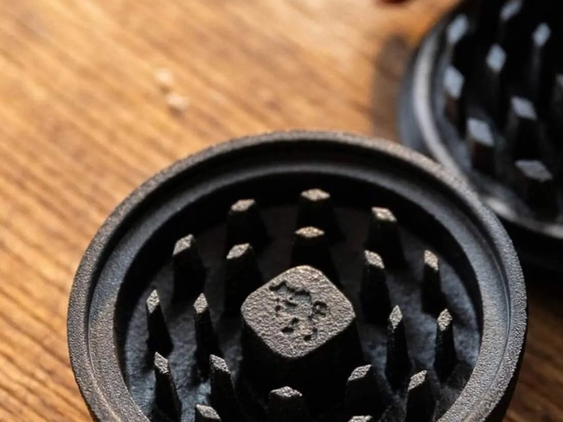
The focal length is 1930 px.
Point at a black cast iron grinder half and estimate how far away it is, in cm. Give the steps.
Position in the image: (297, 327)
Endpoints: (75, 368), (523, 286)
Size in the image = sqrt((523 - 75)**2 + (368 - 286)**2) = 455 px
Physical size ~ 7.4 cm
Depth = focal length * physical size / size in the image = 1930 * 7.4 / 455 = 31.4 cm
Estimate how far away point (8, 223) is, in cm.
35.6
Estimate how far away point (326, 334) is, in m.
0.308
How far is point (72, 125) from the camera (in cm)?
37.1
